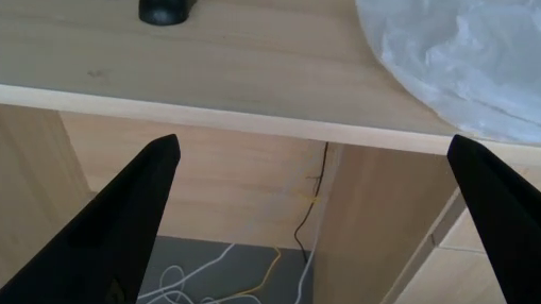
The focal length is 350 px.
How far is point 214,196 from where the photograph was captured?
1110 millimetres

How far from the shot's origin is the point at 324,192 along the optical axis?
3.416ft

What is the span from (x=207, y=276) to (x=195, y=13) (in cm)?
97.1

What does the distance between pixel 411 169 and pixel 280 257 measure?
2.770 ft

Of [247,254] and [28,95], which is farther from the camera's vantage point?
[247,254]

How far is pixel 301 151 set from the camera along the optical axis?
951 mm

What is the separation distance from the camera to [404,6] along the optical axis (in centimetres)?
33.0

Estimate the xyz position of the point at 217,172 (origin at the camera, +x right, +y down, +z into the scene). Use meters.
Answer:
(-0.150, 0.061, 1.035)

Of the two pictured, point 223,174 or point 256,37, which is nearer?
point 256,37

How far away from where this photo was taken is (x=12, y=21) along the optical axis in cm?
35.3

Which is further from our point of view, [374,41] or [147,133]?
[147,133]

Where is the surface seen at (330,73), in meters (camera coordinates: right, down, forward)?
(0.055, -0.070, 0.317)

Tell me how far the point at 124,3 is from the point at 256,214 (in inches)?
32.85

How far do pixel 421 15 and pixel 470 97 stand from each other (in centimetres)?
9.6

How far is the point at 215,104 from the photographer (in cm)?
27.3

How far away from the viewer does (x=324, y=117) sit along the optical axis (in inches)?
10.56

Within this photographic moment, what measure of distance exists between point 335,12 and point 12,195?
31.30 inches

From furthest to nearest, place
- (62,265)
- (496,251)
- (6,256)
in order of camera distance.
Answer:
(6,256), (496,251), (62,265)

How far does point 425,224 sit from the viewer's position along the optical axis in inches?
16.50

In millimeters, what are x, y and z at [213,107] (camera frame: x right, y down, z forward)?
(-42, -33, 269)

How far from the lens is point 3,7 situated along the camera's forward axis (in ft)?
1.230

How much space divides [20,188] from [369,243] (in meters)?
0.778

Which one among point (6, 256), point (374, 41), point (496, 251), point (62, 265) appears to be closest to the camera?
point (62, 265)
